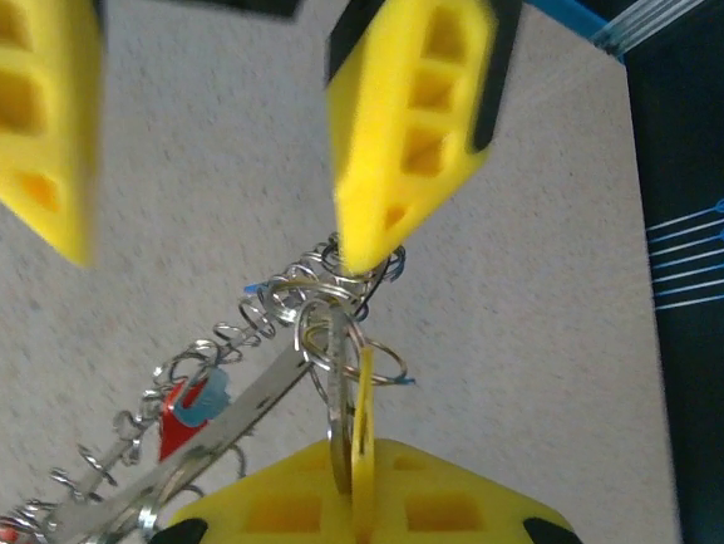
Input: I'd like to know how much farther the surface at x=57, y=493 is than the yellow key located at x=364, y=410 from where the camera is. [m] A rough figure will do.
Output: approx. 0.20 m
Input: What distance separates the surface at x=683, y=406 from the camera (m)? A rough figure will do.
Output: approx. 0.58 m
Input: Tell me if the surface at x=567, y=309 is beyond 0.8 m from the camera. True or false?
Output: false
